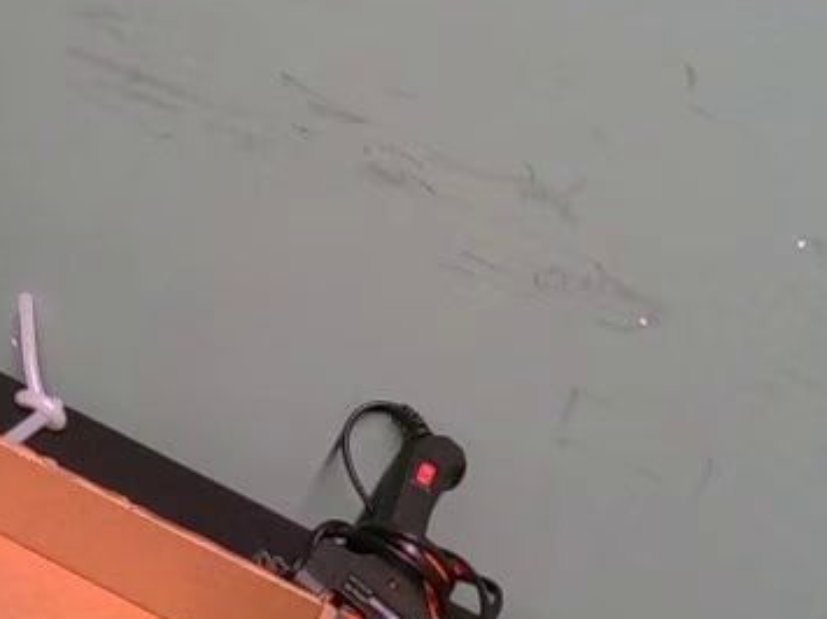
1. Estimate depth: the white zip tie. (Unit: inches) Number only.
16.5
